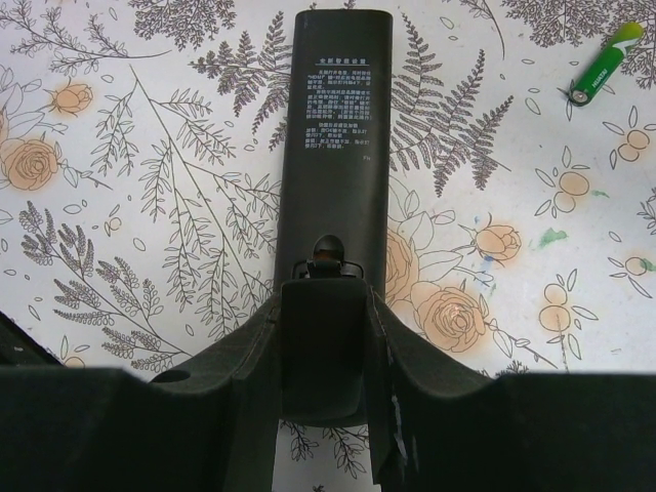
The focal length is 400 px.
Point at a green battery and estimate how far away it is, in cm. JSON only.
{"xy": [611, 56], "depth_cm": 17.8}
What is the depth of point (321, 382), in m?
0.13
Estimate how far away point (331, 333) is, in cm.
12.8
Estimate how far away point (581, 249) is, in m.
0.17
